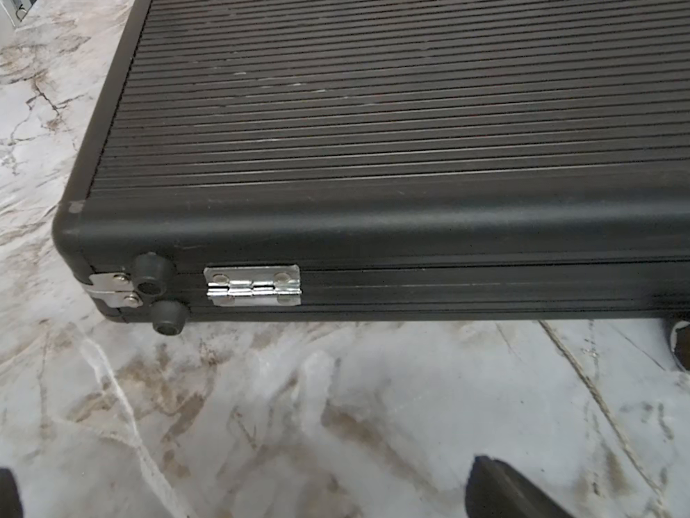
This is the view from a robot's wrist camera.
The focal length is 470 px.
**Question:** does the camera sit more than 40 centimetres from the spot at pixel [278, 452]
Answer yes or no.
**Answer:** No.

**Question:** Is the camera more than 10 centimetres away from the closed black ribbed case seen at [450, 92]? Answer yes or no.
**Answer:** Yes.

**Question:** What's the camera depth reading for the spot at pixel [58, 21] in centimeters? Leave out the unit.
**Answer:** 33.2

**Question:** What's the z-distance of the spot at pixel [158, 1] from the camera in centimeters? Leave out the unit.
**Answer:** 21.9

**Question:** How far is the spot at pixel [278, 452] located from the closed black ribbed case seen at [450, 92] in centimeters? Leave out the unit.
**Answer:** 13.6

